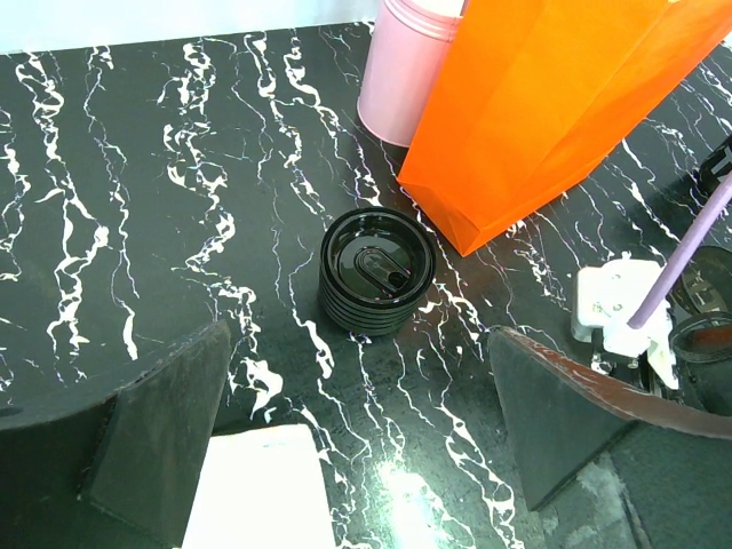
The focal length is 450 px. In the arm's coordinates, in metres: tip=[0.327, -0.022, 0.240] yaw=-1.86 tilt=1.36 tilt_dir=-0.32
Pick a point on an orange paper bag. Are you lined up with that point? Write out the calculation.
Orange paper bag: at (547, 80)
Where the gripper would land if lowered vertically: (315, 438)
Gap right in the picture: about 0.120 m
Gap up in the picture: about 0.191 m
Picture right, in the arm's axes = (cos(yaw), sin(yaw)) = (cos(-1.86), sin(-1.86)) = (-0.285, -0.958)
Picture up, in the arm's axes = (-sin(yaw), cos(yaw)) = (0.958, -0.285)
Move = gap right * picture right + gap up * picture up = 0.120 * (-0.285, -0.958) + 0.191 * (0.958, -0.285) = (0.149, -0.169) m
Goal = tip + move = (0.327, -0.022) + (0.149, -0.169) = (0.476, -0.191) m
Distance to move = sqrt(0.149^2 + (-0.169)^2) = 0.225 m
Lined up (within 0.02 m)? 0.225 >= 0.02, so no
